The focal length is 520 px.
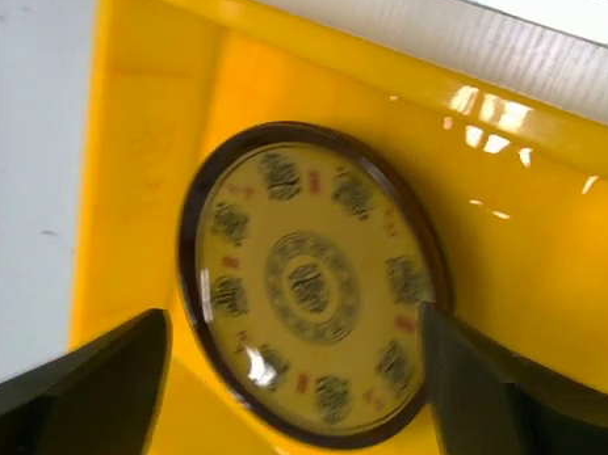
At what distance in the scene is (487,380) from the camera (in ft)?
0.29

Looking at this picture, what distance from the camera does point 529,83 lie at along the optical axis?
0.624 ft

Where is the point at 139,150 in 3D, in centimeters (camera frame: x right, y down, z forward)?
(-8.7, -4.1, 27.8)

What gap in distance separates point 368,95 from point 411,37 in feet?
0.10

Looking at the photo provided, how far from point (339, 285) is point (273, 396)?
75 millimetres

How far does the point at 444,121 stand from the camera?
211mm

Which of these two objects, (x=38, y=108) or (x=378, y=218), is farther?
(x=38, y=108)

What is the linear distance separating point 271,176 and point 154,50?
8.7 cm

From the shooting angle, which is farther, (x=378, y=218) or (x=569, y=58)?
(x=378, y=218)

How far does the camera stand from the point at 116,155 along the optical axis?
270 millimetres

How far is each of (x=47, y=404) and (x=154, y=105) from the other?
213 millimetres

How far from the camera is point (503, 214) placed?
201mm

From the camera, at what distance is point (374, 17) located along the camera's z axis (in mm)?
225

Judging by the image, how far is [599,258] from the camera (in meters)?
0.18

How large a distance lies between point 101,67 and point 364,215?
142 mm

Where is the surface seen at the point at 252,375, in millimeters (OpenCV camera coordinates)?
(-27, 78, 270)

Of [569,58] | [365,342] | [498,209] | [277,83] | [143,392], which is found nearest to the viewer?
[143,392]

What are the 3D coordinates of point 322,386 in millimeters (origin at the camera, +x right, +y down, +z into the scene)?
(9, 75, 242)

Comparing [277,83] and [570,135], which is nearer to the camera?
[570,135]

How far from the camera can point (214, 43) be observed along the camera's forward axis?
27.4 cm

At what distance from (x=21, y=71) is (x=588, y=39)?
41.7 centimetres

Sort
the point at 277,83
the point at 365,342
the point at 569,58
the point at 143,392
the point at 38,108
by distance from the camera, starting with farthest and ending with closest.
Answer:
1. the point at 38,108
2. the point at 277,83
3. the point at 365,342
4. the point at 569,58
5. the point at 143,392

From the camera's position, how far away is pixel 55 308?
46.0 cm
